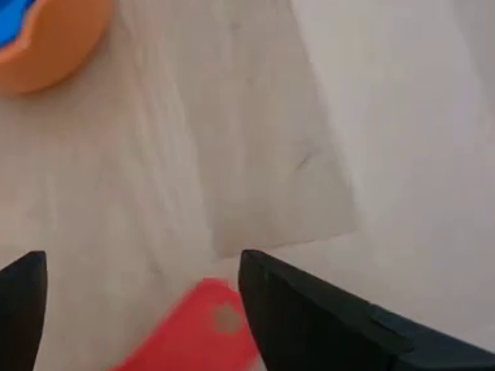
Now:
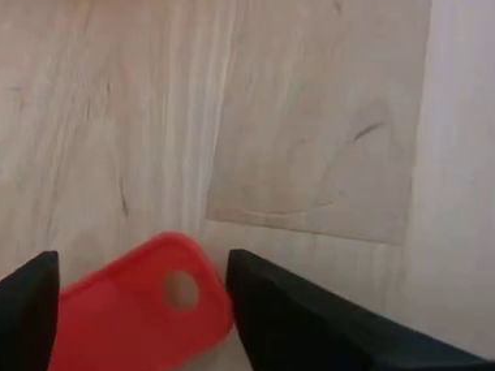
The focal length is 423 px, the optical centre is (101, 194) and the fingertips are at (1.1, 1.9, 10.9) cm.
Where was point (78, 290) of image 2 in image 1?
[149, 343]
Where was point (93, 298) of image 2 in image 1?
[162, 346]
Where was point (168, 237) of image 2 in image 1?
[205, 283]
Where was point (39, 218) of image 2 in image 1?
[93, 296]
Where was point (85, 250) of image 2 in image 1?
[138, 310]
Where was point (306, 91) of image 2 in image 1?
[252, 150]
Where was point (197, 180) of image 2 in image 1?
[201, 230]
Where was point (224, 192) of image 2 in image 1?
[225, 234]
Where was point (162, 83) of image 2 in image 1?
[148, 170]
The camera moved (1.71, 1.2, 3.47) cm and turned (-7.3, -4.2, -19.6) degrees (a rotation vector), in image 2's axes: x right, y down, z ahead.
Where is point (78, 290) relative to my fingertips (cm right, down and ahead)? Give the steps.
Match in image 1: (149, 343)
Lens distortion: small
Corrected for the turn = (149, 343) rotated by (7.3, 4.2, 19.6) degrees = (135, 299)
Parallax in x = 135 − 78 = 57 px
Pixels from centre = 135 − 101 = 34 px
Depth = (focal length × move right − pixels from centre × move ahead) ÷ parallax = (423 × 1.71 − 34 × 3.47) ÷ 57 = (723.33 − 117.98) ÷ 57 = 605.35 ÷ 57 = 10.6 cm
Right of the camera = (x − centre x) × depth ÷ focal length = (78 − 101) × 10.6 ÷ 423 = -0.6 cm
Down from the camera = (y − centre y) × depth ÷ focal length = (290 − 194) × 10.6 ÷ 423 = 2.4 cm
From the fingertips = (right, down, depth) − fingertips = (-0.6, 2.4, 10.6) − (1.1, 1.9, 10.9) = (-1.7, 0.5, -0.3) cm
Would the fingertips close on that exact spot? yes
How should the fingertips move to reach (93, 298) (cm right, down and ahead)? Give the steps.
Match in image 1: (162, 346)
Lens distortion: small
Corrected for the turn = (162, 346) rotated by (7.3, 4.2, 19.6) degrees = (146, 306)
Parallax in x = 146 − 93 = 53 px
Pixels from centre = 146 − 101 = 45 px
Depth = (focal length × move right − pixels from centre × move ahead) ÷ parallax = (423 × 1.71 − 45 × 3.47) ÷ 53 = (723.33 − 156.15) ÷ 53 = 567.18 ÷ 53 = 10.7 cm
Right of the camera = (x − centre x) × depth ÷ focal length = (93 − 101) × 10.7 ÷ 423 = -0.2 cm
Down from the camera = (y − centre y) × depth ÷ focal length = (298 − 194) × 10.7 ÷ 423 = 2.6 cm
From the fingertips = (right, down, depth) − fingertips = (-0.2, 2.6, 10.7) − (1.1, 1.9, 10.9) = (-1.3, 0.7, -0.2) cm
Would the fingertips close on that exact spot? yes
